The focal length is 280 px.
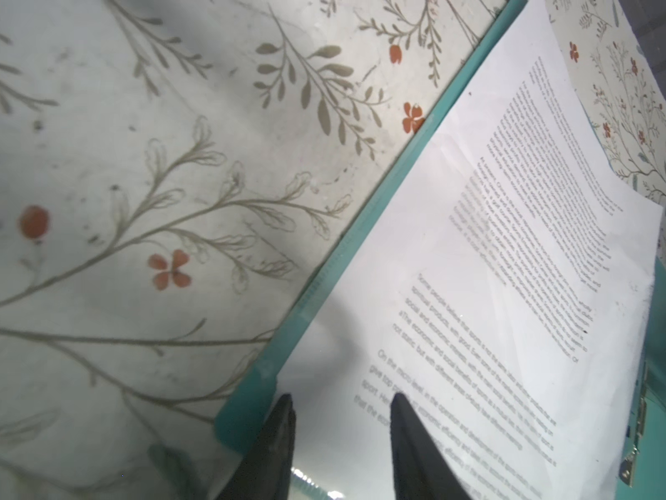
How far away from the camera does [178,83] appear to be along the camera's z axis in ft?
0.31

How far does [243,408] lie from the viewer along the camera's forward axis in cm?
9.3

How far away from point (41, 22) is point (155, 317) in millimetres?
82

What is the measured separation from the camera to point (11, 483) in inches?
2.73

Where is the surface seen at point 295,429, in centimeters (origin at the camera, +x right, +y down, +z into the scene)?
(-1.3, 5.7, 9.6)

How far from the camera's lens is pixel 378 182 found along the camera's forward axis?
127 mm

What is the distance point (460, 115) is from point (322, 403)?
152 millimetres

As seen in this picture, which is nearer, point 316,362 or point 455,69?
point 316,362

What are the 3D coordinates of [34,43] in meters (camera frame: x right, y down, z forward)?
(-0.081, -0.052, 0.079)

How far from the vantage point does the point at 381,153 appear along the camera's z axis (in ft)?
0.42

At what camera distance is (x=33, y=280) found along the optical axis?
74mm

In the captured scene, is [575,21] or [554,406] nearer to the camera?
[554,406]

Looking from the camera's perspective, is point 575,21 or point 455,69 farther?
point 575,21

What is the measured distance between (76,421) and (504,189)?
209 millimetres

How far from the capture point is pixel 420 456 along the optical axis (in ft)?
0.22

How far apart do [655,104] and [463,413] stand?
0.44 metres

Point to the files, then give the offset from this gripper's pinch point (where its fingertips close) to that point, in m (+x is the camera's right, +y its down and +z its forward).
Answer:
[481, 259], offset (0.079, -0.046, 0.056)

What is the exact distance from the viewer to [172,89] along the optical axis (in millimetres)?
93
